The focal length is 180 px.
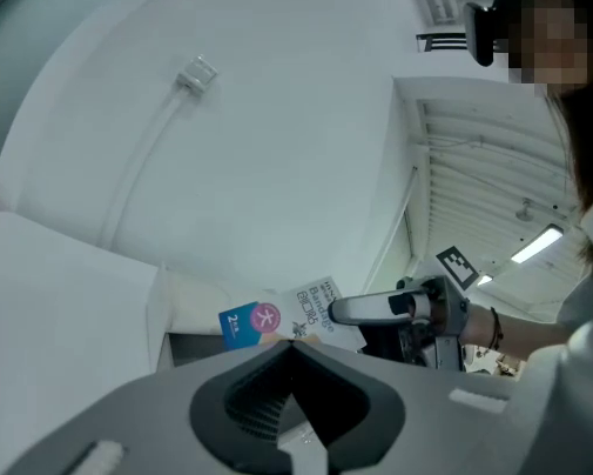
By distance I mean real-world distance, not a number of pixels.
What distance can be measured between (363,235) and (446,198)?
1958 mm

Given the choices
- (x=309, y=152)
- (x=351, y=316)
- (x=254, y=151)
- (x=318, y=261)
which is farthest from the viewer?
(x=318, y=261)

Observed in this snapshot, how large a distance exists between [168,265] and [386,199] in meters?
1.624

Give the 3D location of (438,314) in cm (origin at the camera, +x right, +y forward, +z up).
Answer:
(15.3, 15.1, -7.9)

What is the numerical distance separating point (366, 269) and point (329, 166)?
3.984 feet

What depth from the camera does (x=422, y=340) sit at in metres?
0.161

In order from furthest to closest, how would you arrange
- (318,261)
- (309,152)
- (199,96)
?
(318,261) > (309,152) > (199,96)

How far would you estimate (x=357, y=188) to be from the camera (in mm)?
1076

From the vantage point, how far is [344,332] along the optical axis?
145 millimetres

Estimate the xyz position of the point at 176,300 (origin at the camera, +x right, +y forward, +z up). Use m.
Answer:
(-0.146, 0.182, -0.075)

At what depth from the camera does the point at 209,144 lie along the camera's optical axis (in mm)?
458

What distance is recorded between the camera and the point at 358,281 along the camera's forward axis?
1654 mm

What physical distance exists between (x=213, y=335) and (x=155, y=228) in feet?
1.356

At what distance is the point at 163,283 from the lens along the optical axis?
0.196 meters

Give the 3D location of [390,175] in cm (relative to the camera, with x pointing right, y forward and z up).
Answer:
(79.7, 139.2, 53.3)

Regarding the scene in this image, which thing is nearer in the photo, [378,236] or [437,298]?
[437,298]

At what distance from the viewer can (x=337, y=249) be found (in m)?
1.144

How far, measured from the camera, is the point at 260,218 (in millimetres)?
661

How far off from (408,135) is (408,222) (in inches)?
75.48

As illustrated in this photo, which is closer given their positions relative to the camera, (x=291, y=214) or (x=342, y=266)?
(x=291, y=214)

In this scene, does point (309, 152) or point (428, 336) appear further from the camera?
point (309, 152)

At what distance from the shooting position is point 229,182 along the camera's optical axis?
21.22 inches

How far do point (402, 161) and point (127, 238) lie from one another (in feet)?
6.545
